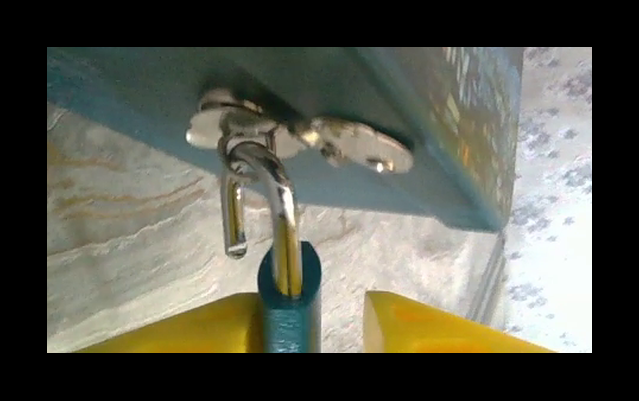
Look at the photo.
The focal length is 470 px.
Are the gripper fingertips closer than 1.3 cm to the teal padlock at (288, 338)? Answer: No
